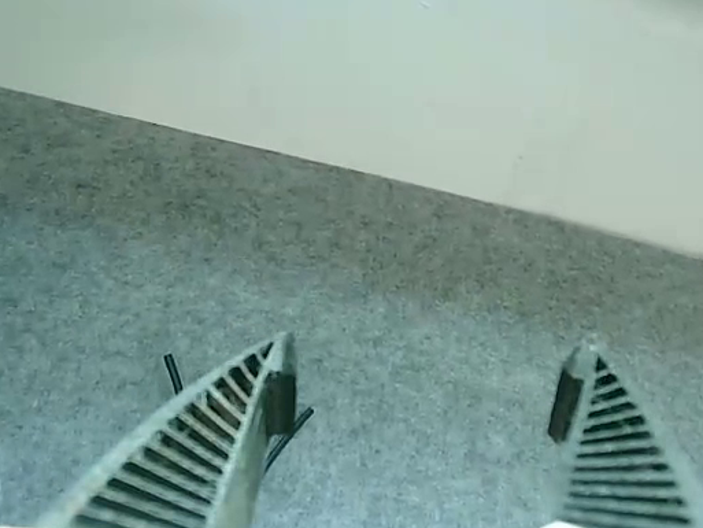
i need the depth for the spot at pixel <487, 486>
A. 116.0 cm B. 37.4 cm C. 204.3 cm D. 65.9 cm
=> B.
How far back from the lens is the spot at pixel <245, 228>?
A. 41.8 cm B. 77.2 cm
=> A.
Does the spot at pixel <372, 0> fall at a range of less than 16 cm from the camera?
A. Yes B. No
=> B.
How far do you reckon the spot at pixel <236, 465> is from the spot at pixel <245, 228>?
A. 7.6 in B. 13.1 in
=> B.
